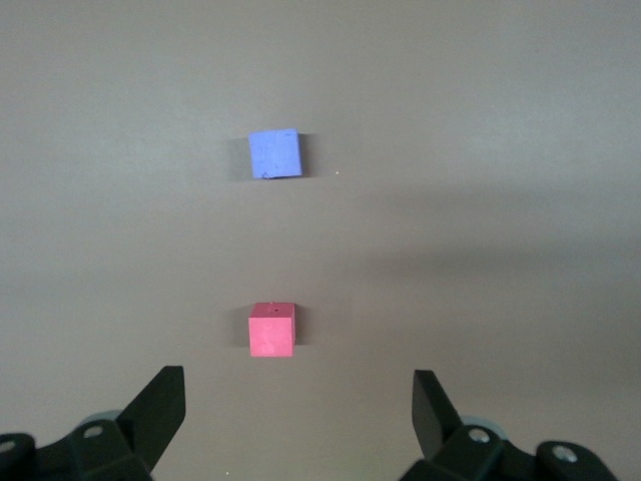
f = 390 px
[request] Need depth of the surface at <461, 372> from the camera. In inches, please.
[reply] It's about 24 in away.
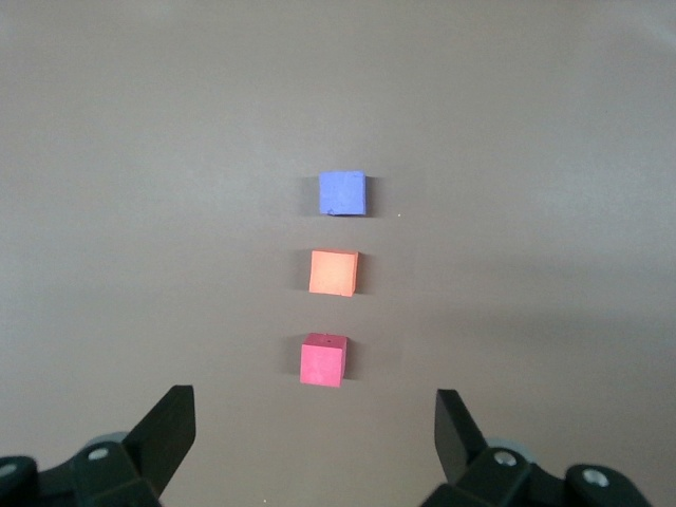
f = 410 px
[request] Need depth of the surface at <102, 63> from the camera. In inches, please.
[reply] It's about 26 in away.
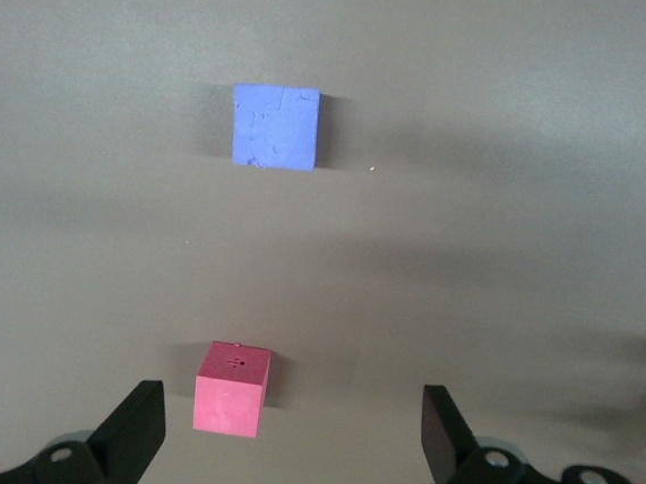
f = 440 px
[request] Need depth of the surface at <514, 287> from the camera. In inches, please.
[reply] It's about 17 in away.
